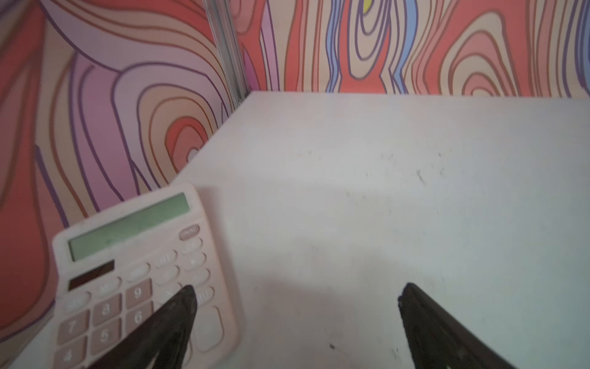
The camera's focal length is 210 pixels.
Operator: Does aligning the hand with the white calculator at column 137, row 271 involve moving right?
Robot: No.
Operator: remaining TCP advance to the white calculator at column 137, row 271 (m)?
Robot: 0.059 meters.
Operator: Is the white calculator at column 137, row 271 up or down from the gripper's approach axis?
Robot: Down.
